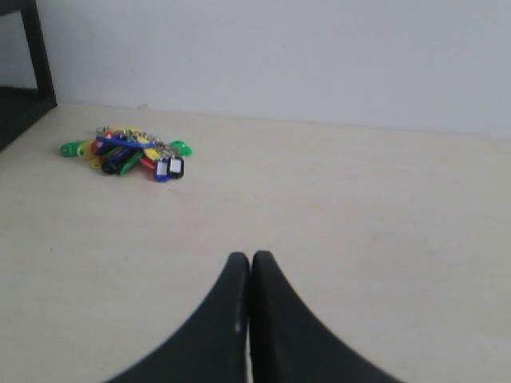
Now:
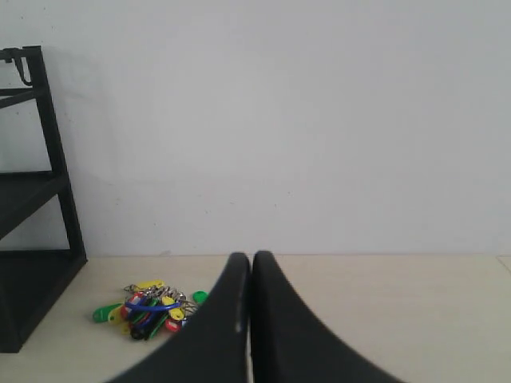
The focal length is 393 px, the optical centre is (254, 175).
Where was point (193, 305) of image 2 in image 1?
[170, 150]
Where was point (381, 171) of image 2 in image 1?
[388, 31]
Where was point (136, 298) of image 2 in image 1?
[109, 136]
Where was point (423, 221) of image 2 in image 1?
[421, 94]
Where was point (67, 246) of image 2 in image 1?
[34, 86]
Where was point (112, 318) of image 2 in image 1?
[81, 153]
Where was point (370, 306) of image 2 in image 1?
[354, 167]
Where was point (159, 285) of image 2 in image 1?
[134, 130]
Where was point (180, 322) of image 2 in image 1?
[155, 163]
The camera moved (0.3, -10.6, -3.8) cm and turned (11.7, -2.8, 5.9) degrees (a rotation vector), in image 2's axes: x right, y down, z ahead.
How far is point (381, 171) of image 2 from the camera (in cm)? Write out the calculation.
Match in image 1: (388, 31)
Lens distortion: small
Corrected for the turn = (388, 31) rotated by (-11.7, 2.8, -5.9) degrees = (391, 102)
Shift in y = 102 - 171 = -69 px
Pixels from centre = 102 - 175 = -73 px
Depth = (focal length * move down - pixels from centre * move ahead) / shift = (393 * (-10.6) - (-73) * (-3.8)) / (-69) = (-4165.8 - 277.4) / (-69) = -4443.2 / (-69) = 64.4 cm
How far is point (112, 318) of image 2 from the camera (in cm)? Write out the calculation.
Match in image 1: (81, 153)
Lens distortion: small
Corrected for the turn = (81, 153) rotated by (-11.7, 2.8, -5.9) degrees = (104, 250)
Shift in y = 250 - 318 = -68 px
Pixels from centre = 250 - 175 = 75 px
Depth = (focal length * move down - pixels from centre * move ahead) / shift = (393 * (-10.6) - 75 * (-3.8)) / (-68) = (-4165.8 - (-285)) / (-68) = -3880.8 / (-68) = 57.1 cm
